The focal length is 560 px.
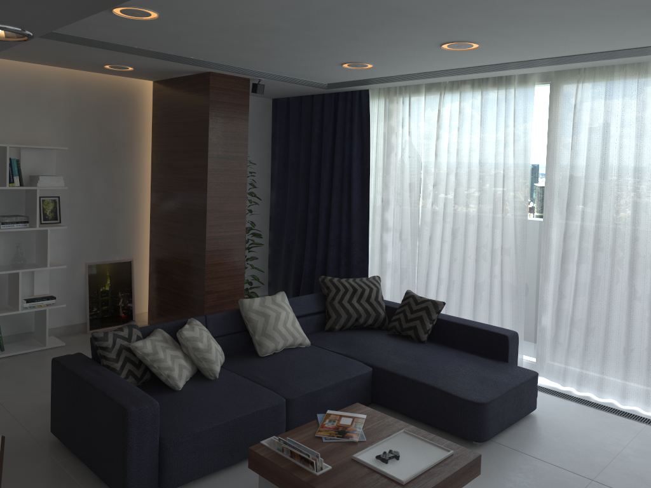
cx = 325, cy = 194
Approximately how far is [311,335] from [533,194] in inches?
88.7

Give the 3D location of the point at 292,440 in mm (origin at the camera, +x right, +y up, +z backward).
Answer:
(-159, -1175, -2673)

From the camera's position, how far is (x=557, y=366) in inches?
180

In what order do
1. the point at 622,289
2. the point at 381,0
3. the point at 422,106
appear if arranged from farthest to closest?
the point at 422,106 → the point at 622,289 → the point at 381,0

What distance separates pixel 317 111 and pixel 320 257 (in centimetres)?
166

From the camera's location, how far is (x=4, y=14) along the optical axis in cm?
40

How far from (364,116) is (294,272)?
2.07m

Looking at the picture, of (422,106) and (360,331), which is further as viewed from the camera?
(422,106)

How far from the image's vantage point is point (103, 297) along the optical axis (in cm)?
566

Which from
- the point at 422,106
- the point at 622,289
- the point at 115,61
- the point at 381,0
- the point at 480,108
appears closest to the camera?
the point at 381,0

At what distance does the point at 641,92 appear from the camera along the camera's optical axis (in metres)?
4.09

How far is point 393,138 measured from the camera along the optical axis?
582cm

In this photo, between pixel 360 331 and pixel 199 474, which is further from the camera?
pixel 360 331

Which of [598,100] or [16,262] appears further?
[16,262]

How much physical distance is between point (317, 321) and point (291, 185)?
7.44 feet

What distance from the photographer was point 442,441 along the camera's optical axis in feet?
9.34

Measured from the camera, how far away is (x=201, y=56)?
14.4 feet

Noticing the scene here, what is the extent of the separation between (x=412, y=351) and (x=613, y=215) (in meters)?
1.84

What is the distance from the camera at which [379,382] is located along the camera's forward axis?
4007 mm

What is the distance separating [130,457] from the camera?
9.01 feet

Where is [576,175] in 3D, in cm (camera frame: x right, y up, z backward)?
(197, 14, -442)

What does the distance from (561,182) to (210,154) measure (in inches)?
120

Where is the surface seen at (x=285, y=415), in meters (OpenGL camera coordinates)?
(-0.24, -1.35, -3.42)
